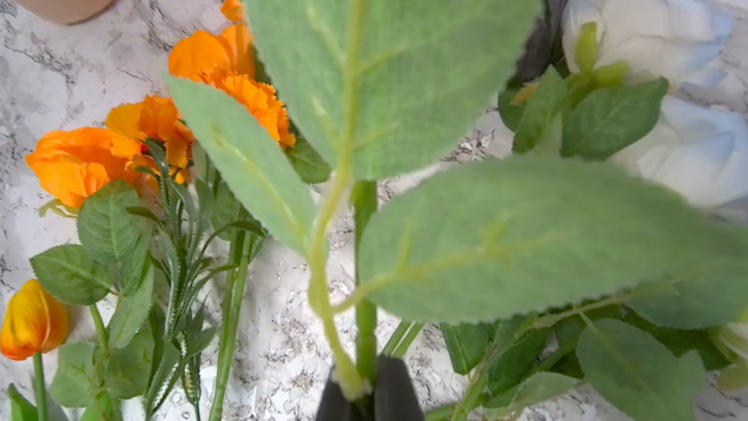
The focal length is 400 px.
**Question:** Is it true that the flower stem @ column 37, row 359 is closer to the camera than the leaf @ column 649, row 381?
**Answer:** no

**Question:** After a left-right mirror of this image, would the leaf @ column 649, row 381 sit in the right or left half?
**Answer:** left

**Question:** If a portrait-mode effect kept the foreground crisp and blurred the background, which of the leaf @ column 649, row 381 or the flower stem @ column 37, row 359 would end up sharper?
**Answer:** the leaf

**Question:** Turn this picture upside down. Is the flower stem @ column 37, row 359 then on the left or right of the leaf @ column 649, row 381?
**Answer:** right

